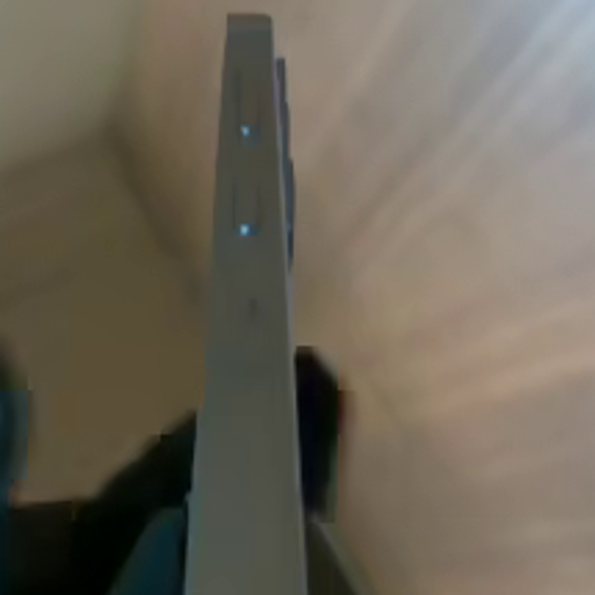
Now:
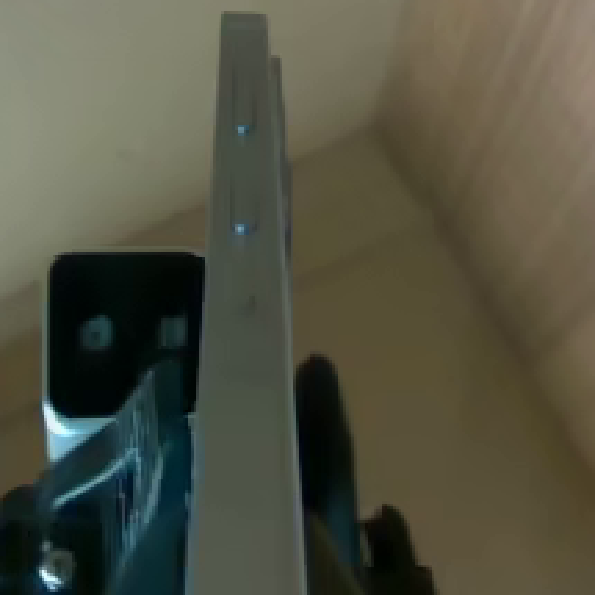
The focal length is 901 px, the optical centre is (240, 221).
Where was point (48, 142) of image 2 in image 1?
out of view
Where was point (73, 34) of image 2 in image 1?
out of view
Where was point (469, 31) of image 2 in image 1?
[181, 59]
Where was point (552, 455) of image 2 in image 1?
hidden
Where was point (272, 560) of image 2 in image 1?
on the gripper
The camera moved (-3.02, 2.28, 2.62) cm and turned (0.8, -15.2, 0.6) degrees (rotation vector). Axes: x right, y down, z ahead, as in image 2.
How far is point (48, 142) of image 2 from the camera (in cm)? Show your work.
Same point in image 1: out of view, so can't triangulate
Depth by eye: about 63.1 cm
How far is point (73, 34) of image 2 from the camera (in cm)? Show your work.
Same point in image 1: out of view, so can't triangulate
Depth by eye: about 53.9 cm
